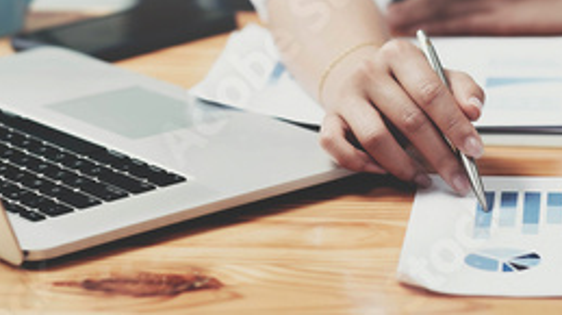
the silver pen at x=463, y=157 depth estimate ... 113.9 cm.
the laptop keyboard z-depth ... 115.4 cm.
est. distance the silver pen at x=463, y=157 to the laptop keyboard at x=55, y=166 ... 22.5 cm.
